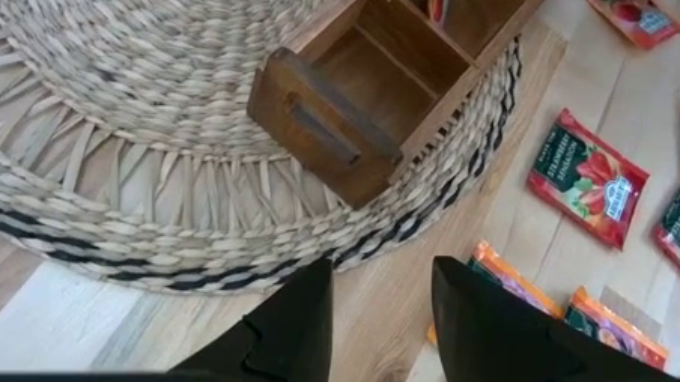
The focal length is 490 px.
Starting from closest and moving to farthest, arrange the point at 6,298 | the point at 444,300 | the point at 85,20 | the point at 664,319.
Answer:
the point at 444,300 < the point at 6,298 < the point at 85,20 < the point at 664,319

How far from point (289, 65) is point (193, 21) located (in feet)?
0.313

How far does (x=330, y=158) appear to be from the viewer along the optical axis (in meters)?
0.231

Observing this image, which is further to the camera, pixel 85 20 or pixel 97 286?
pixel 85 20

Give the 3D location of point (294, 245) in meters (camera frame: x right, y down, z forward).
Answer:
(-0.023, 0.027, 0.243)

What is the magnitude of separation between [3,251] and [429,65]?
0.728ft

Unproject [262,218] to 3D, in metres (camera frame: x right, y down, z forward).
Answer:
(-0.039, 0.014, 0.244)

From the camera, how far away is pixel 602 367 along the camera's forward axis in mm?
59

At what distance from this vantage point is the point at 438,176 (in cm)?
27.6

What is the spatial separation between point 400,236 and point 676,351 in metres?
0.192

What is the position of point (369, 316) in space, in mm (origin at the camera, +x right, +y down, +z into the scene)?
(15, 64, 247)

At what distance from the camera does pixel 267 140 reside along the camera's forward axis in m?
0.255

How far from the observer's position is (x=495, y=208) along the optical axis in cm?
28.7

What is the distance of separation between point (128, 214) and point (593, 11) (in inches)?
13.64

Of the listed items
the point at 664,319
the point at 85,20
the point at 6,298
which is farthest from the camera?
the point at 664,319

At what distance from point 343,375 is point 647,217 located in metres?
0.228

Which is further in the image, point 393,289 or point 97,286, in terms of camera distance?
point 393,289

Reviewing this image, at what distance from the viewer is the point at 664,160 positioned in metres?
0.336

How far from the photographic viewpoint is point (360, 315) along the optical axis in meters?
0.246

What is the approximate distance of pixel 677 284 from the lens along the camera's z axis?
1.014 feet

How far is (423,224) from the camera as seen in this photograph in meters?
0.266

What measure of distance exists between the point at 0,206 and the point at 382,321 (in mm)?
184

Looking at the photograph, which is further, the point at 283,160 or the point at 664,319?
the point at 664,319
